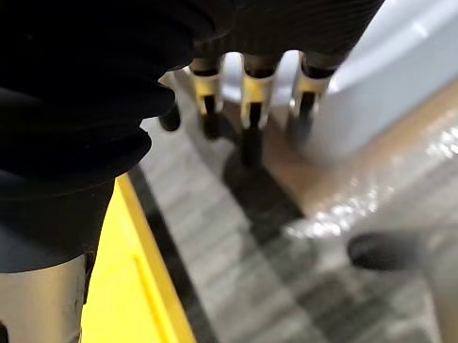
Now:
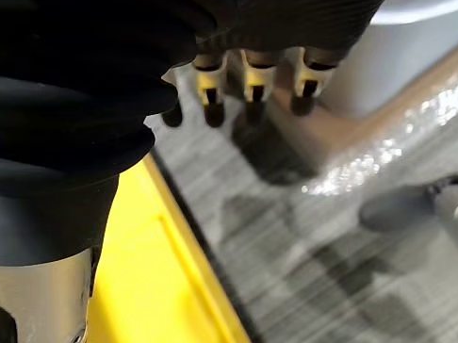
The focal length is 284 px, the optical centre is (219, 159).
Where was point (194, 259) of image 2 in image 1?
[167, 302]
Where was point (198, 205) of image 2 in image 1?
[186, 245]
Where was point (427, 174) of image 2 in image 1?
[419, 219]
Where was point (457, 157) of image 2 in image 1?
[448, 204]
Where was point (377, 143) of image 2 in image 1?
[364, 187]
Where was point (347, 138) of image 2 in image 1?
[325, 181]
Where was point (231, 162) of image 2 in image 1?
[221, 202]
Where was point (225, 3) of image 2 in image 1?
on the gripper
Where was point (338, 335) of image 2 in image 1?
out of view
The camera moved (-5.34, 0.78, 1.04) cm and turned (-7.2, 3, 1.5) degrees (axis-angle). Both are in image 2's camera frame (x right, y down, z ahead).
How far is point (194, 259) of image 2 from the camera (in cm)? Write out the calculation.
Same point in image 1: (167, 302)
Lens distortion: small
With the camera's turn undone = (167, 302) rotated by (7.2, -3, -1.5) degrees = (158, 262)
Parallax in x = 158 - 194 = -36 px
Pixels from centre = 158 - 219 = -61 px
Depth = (focal length * move right - pixels from centre * move ahead) / parallax = (284 * (-5.34) - (-61) * 1.04) / (-36) = (-1516.56 - (-63.44)) / (-36) = -1453.12 / (-36) = 40.4 cm
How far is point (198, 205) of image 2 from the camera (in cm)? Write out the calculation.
Same point in image 1: (186, 245)
Lens distortion: small
With the camera's turn undone = (186, 245) rotated by (7.2, -3, -1.5) degrees = (174, 209)
Parallax in x = 174 - 198 = -24 px
Pixels from centre = 174 - 219 = -45 px
Depth = (focal length * move right - pixels from centre * move ahead) / parallax = (284 * (-5.34) - (-45) * 1.04) / (-24) = (-1516.56 - (-46.8)) / (-24) = -1469.76 / (-24) = 61.2 cm
